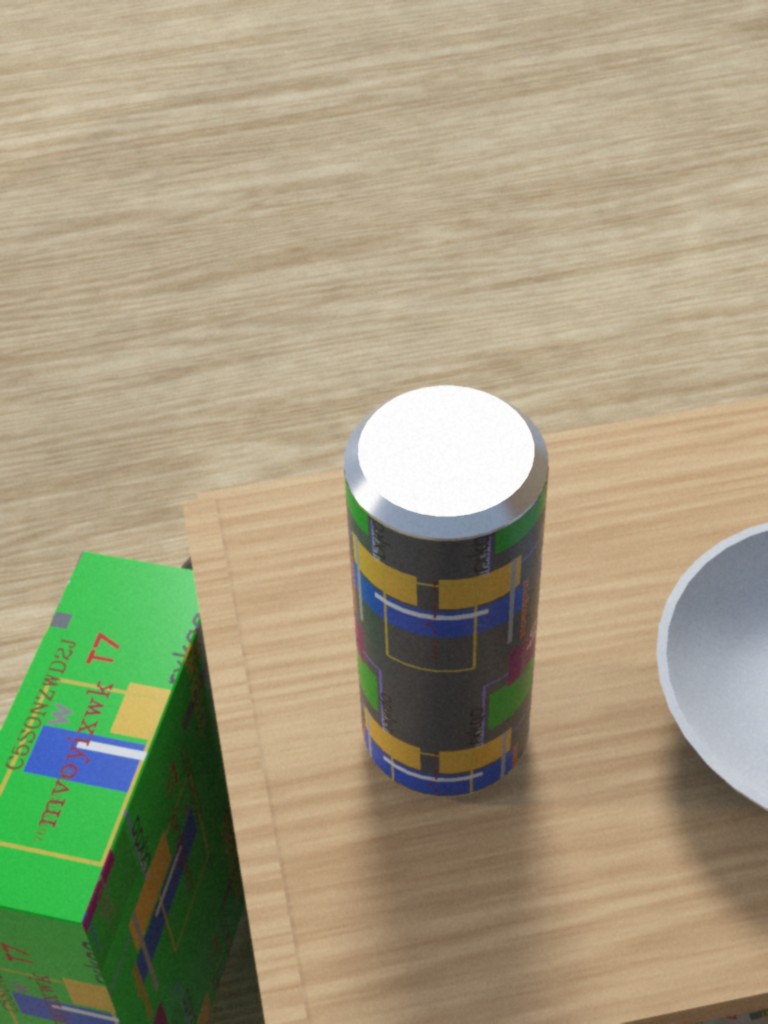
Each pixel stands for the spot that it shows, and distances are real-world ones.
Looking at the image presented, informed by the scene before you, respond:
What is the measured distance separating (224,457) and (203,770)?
3.820ft

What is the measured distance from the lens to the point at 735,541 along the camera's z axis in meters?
0.525

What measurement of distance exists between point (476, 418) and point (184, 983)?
1.259 ft

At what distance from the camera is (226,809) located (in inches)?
28.71

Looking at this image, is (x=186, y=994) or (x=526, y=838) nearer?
(x=526, y=838)

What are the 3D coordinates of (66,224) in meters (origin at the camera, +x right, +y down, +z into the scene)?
(-0.414, -0.375, 2.099)

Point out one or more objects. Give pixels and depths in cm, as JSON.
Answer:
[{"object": "can", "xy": [446, 584], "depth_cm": 41.4}]

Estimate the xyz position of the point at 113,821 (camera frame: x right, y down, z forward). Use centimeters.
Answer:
(-9.7, 11.1, 57.9)

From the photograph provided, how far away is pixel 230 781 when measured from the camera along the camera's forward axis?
50.6 cm

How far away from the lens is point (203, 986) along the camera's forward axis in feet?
2.431

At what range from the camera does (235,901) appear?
777 millimetres

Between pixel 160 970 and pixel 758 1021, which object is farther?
pixel 758 1021

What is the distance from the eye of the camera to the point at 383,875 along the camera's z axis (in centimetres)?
48.4

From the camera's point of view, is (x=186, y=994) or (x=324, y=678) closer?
(x=324, y=678)

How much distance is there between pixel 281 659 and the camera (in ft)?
1.758

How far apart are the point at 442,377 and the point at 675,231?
396 millimetres

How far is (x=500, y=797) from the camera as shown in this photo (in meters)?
0.500

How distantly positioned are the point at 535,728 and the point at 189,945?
26.0cm
